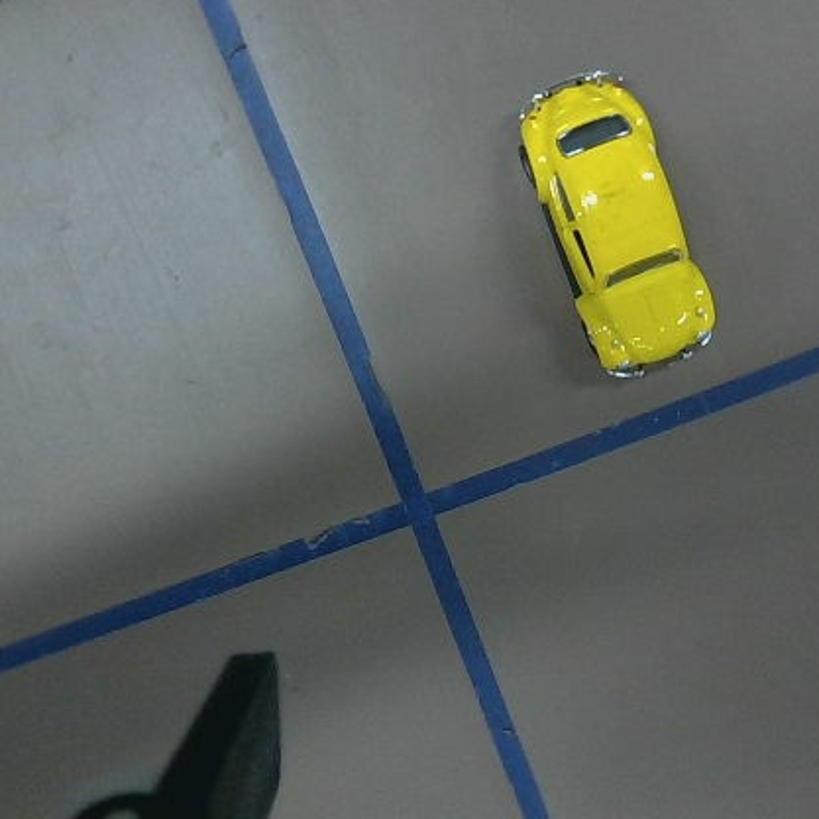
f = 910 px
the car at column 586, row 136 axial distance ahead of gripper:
17.6 cm
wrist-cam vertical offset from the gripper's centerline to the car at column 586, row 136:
up by 11.4 cm
